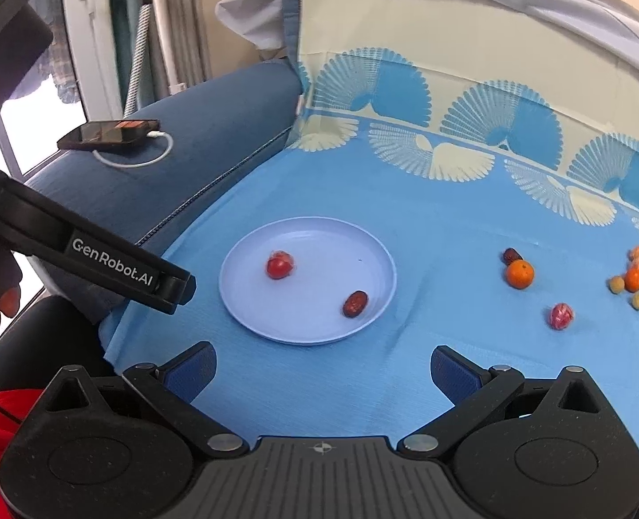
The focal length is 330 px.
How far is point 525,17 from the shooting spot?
0.439 m

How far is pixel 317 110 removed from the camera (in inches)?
28.11

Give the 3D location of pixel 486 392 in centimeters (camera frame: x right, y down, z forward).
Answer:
(4.4, 3.5, 7.4)

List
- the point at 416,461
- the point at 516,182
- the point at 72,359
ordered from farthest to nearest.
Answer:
the point at 516,182 → the point at 72,359 → the point at 416,461

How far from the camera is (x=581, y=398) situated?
0.065 m

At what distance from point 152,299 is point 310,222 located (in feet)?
1.107

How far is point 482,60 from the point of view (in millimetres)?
536

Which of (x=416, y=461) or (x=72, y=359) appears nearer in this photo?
(x=416, y=461)

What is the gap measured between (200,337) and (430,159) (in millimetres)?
543

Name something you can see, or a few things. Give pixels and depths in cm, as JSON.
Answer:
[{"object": "orange", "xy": [519, 274], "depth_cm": 36.8}, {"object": "pinkish-red fruit", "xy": [561, 316], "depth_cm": 31.4}]

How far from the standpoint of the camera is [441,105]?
623mm

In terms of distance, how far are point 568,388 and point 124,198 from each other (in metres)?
0.440

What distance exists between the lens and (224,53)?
96.2cm

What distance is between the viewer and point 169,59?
745 mm

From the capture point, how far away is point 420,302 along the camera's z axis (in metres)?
0.370

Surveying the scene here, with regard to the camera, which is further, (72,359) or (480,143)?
(480,143)

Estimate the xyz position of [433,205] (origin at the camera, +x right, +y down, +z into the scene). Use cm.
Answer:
(18.7, -8.9, 51.7)

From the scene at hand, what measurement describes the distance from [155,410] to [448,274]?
394 mm
